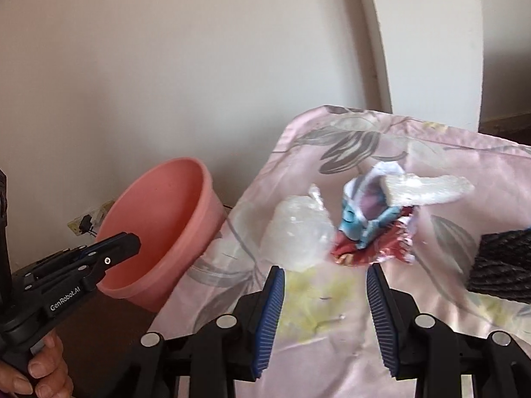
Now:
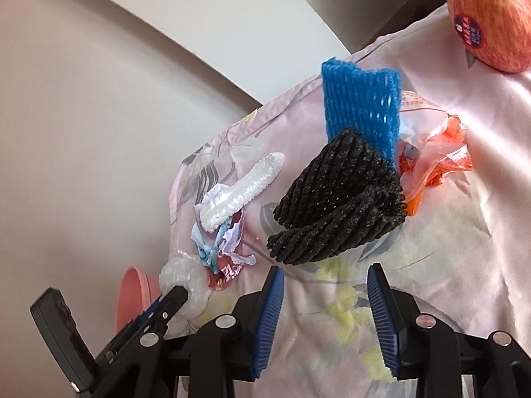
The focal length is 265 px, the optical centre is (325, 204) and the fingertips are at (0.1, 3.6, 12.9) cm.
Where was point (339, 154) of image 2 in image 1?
out of view
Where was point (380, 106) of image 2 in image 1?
out of view
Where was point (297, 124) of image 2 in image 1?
[488, 170]
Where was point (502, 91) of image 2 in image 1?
out of view
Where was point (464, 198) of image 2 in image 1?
out of view
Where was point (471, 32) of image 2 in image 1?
out of view
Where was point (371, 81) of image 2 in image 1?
out of view
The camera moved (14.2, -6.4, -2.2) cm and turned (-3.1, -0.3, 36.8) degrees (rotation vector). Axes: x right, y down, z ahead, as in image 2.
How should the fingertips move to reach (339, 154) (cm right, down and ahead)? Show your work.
Same point in image 1: out of view, so can't triangulate
Estimated depth ≈ 13.2 cm
Right of the camera = (x − centre x) × depth ÷ focal length = (339 − 325) × 13.2 ÷ 265 = 0.7 cm
Down from the camera = (y − centre y) × depth ÷ focal length = (154 − 204) × 13.2 ÷ 265 = -2.5 cm
Offset = (right, down, depth) − fingertips = (0.7, -2.5, 13.2) − (0.1, 3.6, 12.9) = (0.6, -6.1, 0.3) cm
Between the fingers? no
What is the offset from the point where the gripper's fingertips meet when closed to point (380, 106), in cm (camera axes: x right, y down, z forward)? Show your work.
Same point in image 1: out of view, so can't triangulate
Estimated depth ≈ 12.2 cm
Right of the camera ≈ 2.7 cm
Down from the camera ≈ -4.8 cm
Offset = (right, down, depth) − fingertips = (2.7, -4.8, 12.2) − (0.1, 3.6, 12.9) = (2.6, -8.4, -0.7) cm
Between the fingers? no
